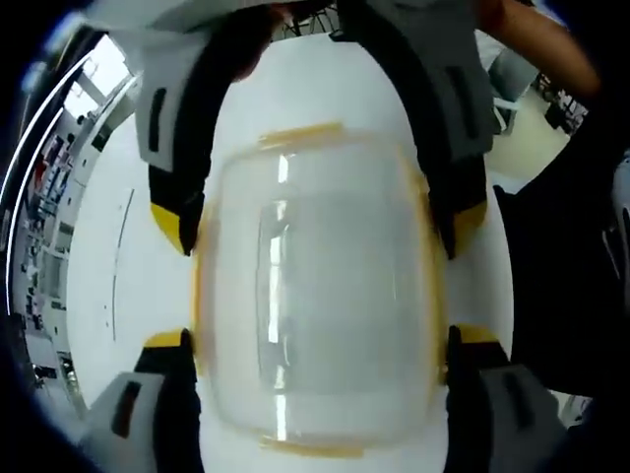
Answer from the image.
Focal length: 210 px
How far do you reckon the point at 396,168 is from the point at 214,391?
A) 45.4 centimeters B) 66.9 centimeters C) 98.5 centimeters D) 30.8 centimeters
D
How far back from the lens is the point at 390,346?
A) 3.9 centimeters B) 7.6 centimeters C) 14.8 centimeters D) 29.0 centimeters
C
How far away does the point at 232,304 sit from the point where this was shot?
A) 18.0 centimeters B) 31.5 centimeters
A
I'd like the distance from the camera to the point at 396,168.
A) 13.3 centimeters B) 19.6 centimeters
B
Depth of the point at 283,229 from the viewer?
A) 39.3 centimeters B) 19.5 centimeters C) 79.3 centimeters
B
Compute the depth of the point at 281,97 in camera coordinates.
A) 8.0 centimeters B) 14.5 centimeters C) 26.3 centimeters D) 47.7 centimeters
C
Estimate depth: the point at 214,391.
A) 15.3 centimeters B) 10.3 centimeters C) 22.8 centimeters
A
